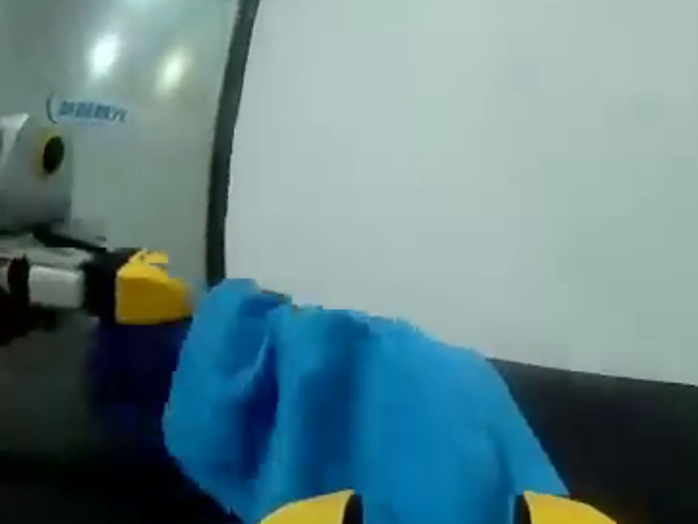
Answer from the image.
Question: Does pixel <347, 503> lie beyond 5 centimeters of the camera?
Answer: Yes.

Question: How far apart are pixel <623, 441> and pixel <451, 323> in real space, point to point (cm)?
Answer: roughly 38.7 centimeters

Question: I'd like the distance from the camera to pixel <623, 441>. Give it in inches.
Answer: 10.5 inches or so.

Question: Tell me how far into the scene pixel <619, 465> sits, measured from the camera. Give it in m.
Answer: I'd say 0.229 meters.

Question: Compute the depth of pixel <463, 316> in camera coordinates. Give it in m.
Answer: The depth is 0.628 meters.

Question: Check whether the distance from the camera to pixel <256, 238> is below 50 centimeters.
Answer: No.

